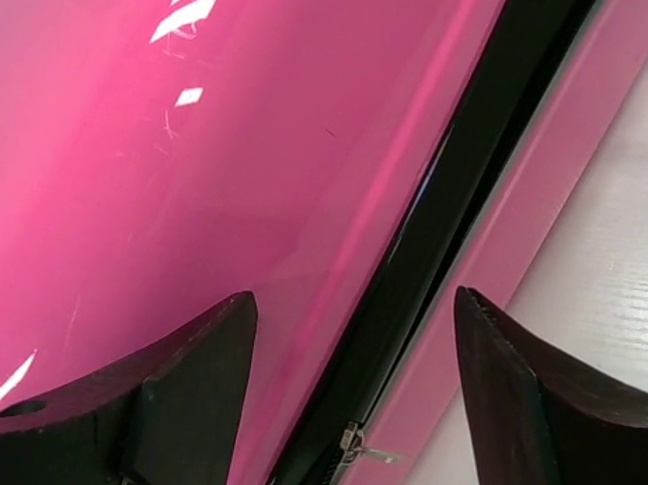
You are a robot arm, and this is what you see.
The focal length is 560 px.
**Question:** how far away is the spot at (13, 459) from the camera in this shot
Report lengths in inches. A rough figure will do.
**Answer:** 2 in

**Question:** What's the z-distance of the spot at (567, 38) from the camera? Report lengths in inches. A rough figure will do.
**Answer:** 7 in

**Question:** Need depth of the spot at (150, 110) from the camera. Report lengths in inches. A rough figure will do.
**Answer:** 5 in

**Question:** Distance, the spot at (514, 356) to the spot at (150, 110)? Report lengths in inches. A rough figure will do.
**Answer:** 4 in

